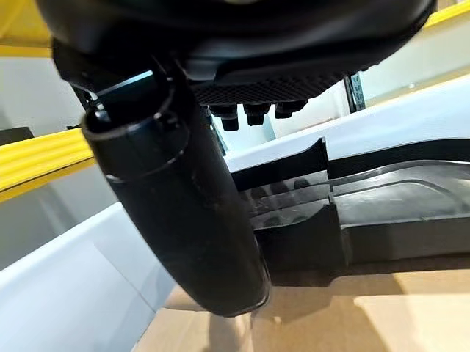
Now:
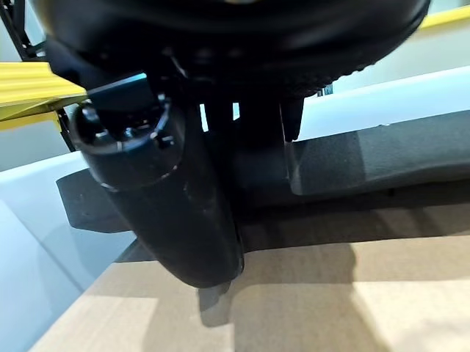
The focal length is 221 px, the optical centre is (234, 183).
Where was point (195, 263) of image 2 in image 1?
[280, 250]
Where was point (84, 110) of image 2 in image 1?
on the gripper
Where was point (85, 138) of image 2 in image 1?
on the gripper
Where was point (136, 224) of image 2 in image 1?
on the gripper
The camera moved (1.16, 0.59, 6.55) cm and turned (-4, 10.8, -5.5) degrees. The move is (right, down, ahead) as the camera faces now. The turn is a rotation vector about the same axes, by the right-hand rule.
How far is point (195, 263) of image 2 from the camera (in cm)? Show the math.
In image 1: (280, 250)
Lens distortion: small
Corrected for the turn = (280, 250) rotated by (4, -10.8, 5.5) degrees = (232, 234)
Parallax in x = 232 - 195 = 37 px
Pixels from centre = 232 - 234 = -2 px
Depth = (focal length * move right - pixels from centre * move ahead) / parallax = (221 * 1.16 - (-2) * 6.55) / 37 = (256.36 - (-13.1)) / 37 = 269.46 / 37 = 7.3 cm
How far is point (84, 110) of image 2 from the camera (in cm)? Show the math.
In image 1: it moves with the camera, so can't triangulate
Depth by eye ≈ 5.2 cm
